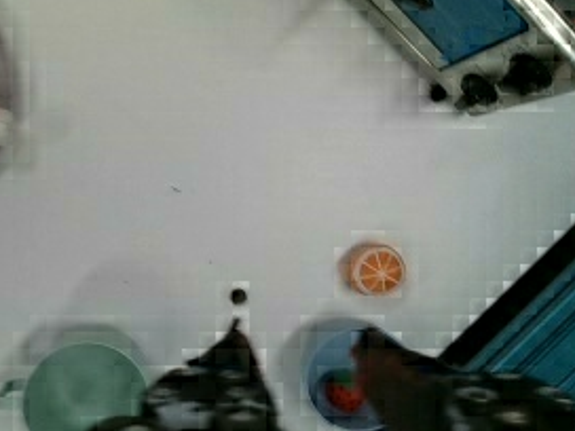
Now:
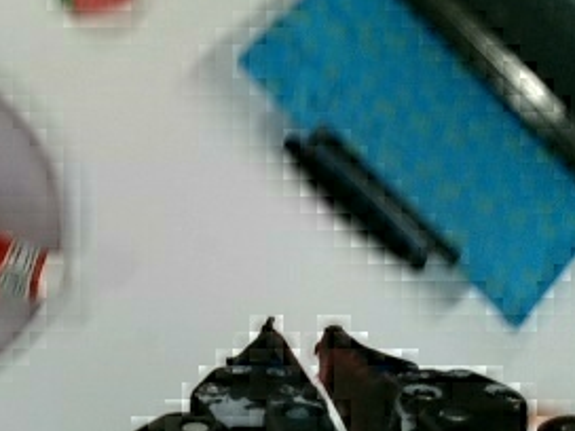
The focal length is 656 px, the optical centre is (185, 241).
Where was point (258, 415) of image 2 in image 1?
on the gripper
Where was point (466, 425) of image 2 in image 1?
on the gripper
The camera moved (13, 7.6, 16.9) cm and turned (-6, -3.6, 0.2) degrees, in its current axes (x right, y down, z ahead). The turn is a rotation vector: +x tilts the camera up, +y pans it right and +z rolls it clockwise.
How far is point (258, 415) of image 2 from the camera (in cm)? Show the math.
In image 1: it moves with the camera, so can't triangulate
Depth ≈ 11.3 cm
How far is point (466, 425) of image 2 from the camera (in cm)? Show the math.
In image 1: it moves with the camera, so can't triangulate
Depth ≈ 10.9 cm
